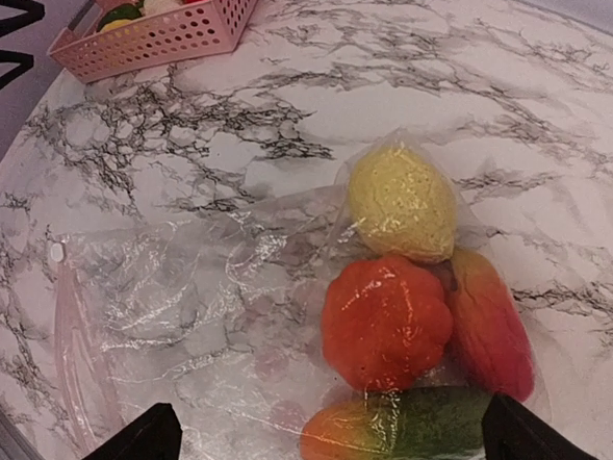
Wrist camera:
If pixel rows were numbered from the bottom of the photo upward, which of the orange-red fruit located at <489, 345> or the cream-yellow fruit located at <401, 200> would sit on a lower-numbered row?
the orange-red fruit

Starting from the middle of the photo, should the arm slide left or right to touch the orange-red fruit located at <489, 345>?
right

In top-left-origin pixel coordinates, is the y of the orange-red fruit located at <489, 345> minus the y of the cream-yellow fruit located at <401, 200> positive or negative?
positive

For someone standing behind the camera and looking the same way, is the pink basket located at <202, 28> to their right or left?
left

